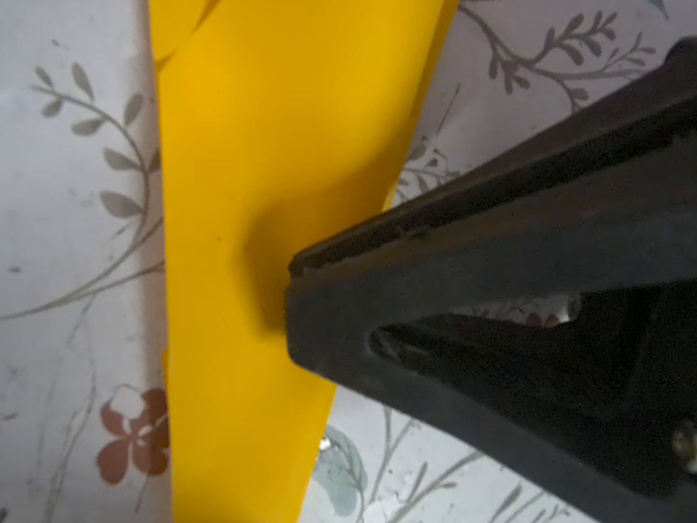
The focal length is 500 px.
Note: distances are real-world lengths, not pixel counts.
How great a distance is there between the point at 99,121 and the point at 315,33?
0.043 meters

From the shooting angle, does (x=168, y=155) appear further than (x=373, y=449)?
No

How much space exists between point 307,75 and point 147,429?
0.069 metres

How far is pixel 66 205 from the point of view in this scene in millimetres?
80

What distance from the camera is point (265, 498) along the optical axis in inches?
3.75

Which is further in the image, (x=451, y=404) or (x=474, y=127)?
(x=474, y=127)

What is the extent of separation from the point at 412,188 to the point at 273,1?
46mm

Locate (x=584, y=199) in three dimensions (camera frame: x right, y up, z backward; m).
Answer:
(0.030, 0.007, -0.072)

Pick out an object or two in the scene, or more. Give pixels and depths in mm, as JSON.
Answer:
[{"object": "yellow paper", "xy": [255, 185], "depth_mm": 96}]

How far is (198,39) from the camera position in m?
0.091

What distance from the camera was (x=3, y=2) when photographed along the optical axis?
7.7cm

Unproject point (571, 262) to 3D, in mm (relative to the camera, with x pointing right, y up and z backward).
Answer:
(28, -1, -70)

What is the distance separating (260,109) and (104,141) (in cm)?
2.9

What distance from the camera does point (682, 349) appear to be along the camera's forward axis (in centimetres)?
8.1

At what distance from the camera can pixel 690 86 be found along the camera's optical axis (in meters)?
0.091

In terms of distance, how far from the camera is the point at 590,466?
0.084m

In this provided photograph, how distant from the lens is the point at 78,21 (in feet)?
0.270

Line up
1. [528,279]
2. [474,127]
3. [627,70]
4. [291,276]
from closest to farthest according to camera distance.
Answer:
[528,279] → [291,276] → [474,127] → [627,70]
